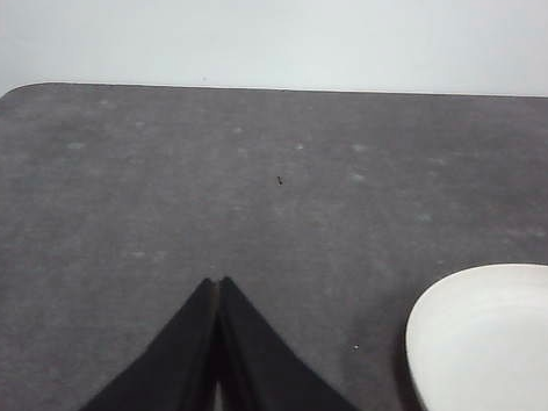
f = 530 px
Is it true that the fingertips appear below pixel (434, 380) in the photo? no
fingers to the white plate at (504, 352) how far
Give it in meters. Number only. 0.256
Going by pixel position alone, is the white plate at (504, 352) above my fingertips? no
